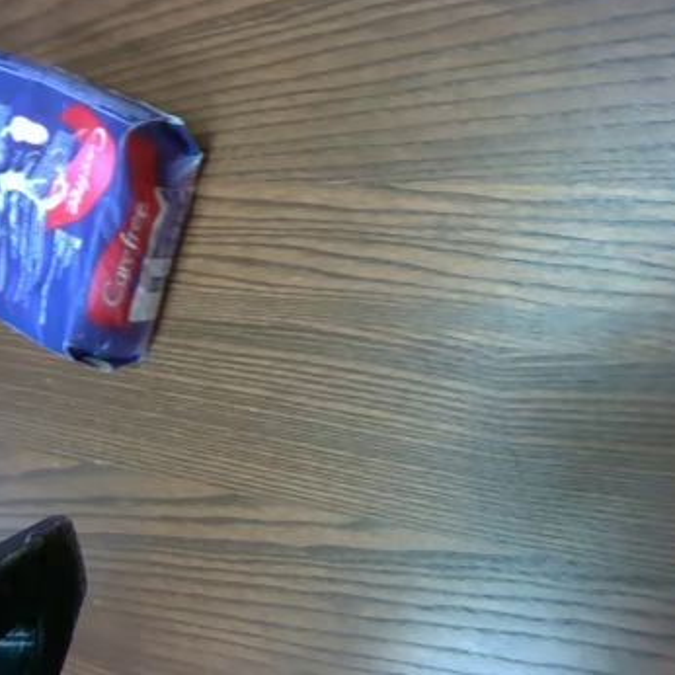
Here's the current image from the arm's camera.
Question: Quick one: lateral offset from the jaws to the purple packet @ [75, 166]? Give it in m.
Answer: 0.145m to the left

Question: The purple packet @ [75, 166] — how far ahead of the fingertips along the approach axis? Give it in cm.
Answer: 22.2cm

